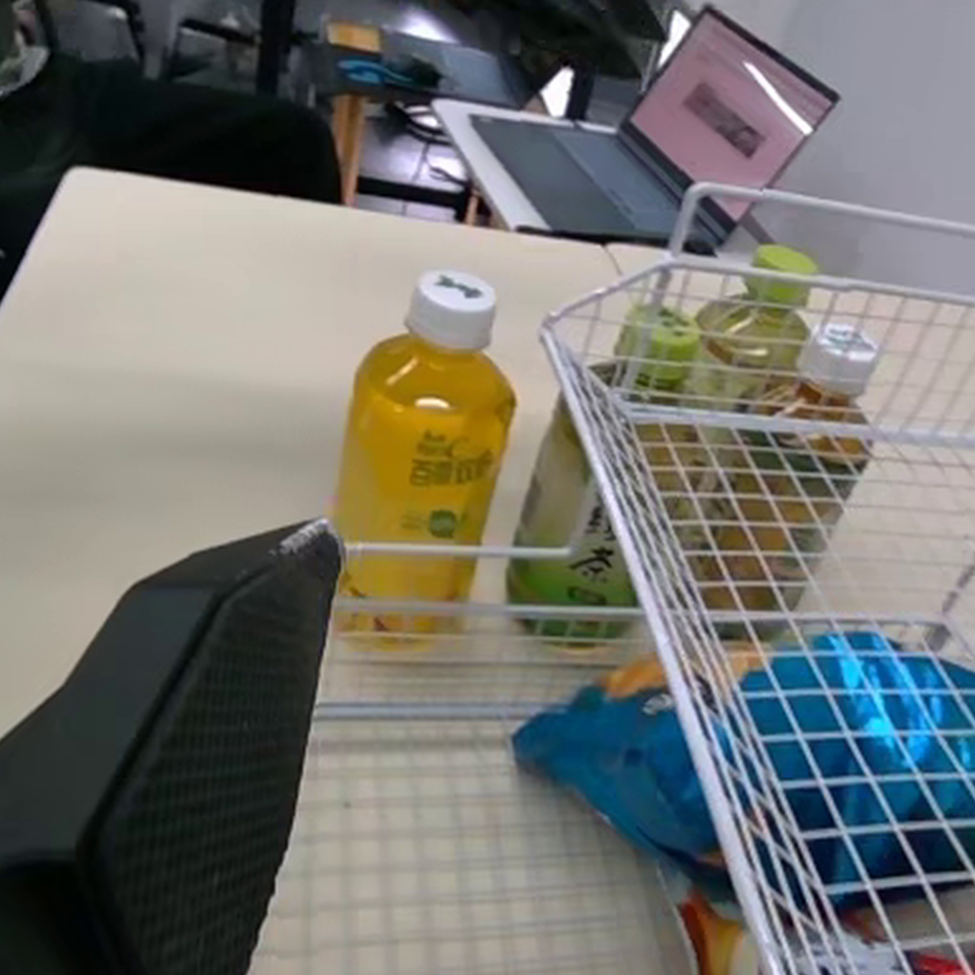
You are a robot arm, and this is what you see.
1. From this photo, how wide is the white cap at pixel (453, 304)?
2.9cm.
